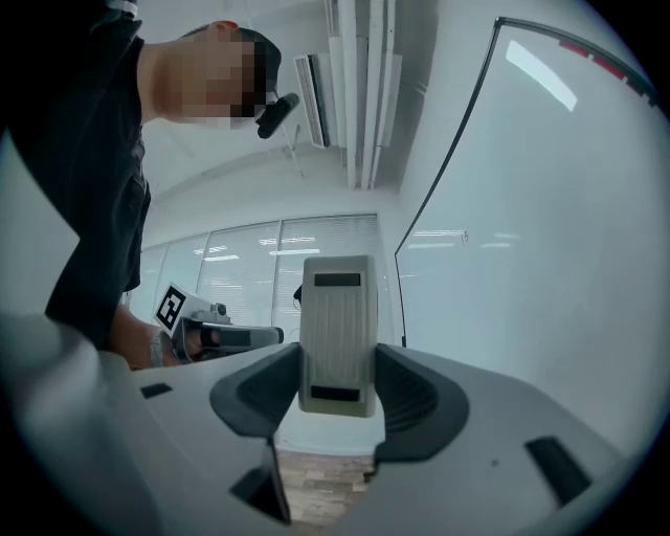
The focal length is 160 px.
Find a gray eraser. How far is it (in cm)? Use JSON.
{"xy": [338, 325], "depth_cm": 9.4}
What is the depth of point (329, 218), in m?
1.733
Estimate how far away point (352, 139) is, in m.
1.218
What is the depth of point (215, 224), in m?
1.942
